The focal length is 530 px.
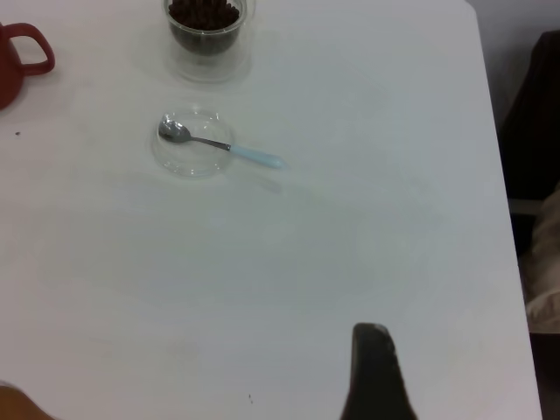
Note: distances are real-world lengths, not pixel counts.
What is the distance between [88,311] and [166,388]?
94 millimetres

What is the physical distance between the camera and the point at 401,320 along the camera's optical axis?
0.488 m

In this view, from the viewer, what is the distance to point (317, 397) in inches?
17.53

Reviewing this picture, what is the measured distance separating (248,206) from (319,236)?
0.076 meters

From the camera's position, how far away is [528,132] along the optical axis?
953 millimetres

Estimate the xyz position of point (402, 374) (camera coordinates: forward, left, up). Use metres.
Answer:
(0.463, -0.110, -0.138)

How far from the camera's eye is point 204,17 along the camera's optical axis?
564 mm

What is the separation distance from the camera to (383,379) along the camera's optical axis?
0.098 metres

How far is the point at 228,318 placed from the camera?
0.469m

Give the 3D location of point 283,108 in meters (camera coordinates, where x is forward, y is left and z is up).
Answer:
(0.593, -0.009, 0.119)

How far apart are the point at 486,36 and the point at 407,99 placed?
1.058 feet

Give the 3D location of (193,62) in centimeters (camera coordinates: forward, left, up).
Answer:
(60.9, 9.3, 17.4)

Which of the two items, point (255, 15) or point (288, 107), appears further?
point (255, 15)

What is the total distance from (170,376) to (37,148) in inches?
10.38

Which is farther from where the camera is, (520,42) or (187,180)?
(520,42)

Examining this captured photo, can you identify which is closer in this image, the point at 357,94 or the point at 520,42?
the point at 357,94

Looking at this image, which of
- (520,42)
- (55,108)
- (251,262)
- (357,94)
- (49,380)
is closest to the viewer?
(49,380)

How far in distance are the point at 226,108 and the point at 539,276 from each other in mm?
449

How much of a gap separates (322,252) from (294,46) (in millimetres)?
271

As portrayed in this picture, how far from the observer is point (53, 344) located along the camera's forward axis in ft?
1.448

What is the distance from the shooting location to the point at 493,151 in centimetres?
59.8

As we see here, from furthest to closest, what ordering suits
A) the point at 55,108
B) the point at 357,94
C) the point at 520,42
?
the point at 520,42, the point at 357,94, the point at 55,108

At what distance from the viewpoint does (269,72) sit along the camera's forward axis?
61.6 centimetres
